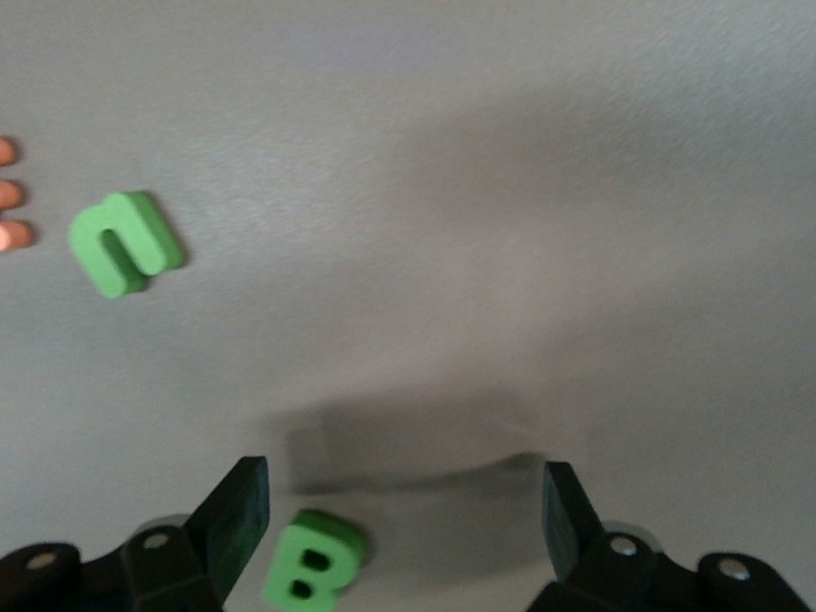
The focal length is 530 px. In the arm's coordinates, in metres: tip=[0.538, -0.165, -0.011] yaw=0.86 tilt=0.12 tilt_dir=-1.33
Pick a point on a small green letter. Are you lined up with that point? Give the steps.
Small green letter: at (321, 550)
Spot straight below the gripper: (405, 490)
Error right in the image: about -0.024 m
Error up in the image: about -0.013 m
Image right, in the arm's axes = (cos(yaw), sin(yaw)) = (cos(0.86), sin(0.86)) = (0.652, 0.758)
Image up, in the arm's axes = (-sin(yaw), cos(yaw)) = (-0.758, 0.652)
Move = error right * image right + error up * image up = -0.024 * (0.652, 0.758) + (-0.013) * (-0.758, 0.652) = (-0.006, -0.027) m
New position = tip + move = (0.538, -0.165) + (-0.006, -0.027) = (0.532, -0.192) m
Length of the move = sqrt((-0.006)^2 + (-0.027)^2) = 0.028 m
Lined up (within 0.02 m)? 0.028 >= 0.02, so no
